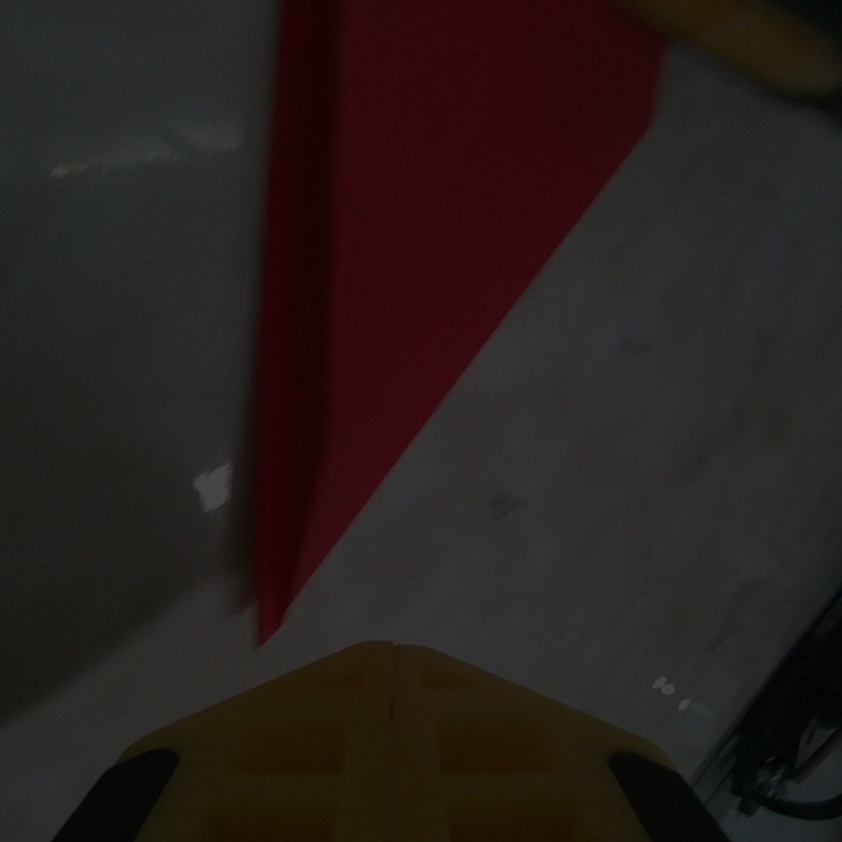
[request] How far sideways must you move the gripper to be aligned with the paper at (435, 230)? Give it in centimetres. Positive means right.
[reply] 0.7
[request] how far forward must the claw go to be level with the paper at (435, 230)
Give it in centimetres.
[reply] 4.8
